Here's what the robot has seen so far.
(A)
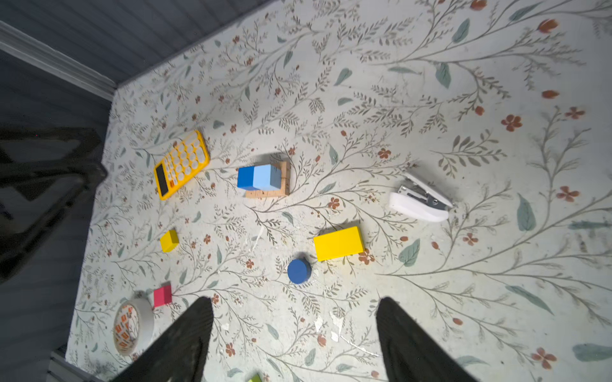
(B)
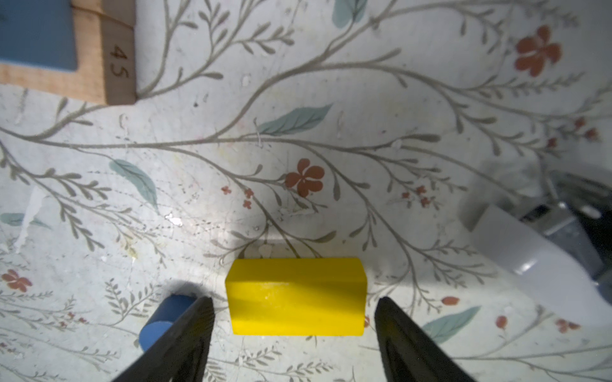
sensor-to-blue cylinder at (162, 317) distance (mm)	102
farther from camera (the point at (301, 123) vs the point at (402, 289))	point at (402, 289)
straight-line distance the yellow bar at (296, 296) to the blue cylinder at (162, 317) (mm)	67
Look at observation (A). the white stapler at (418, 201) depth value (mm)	233
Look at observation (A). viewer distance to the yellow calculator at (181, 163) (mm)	444
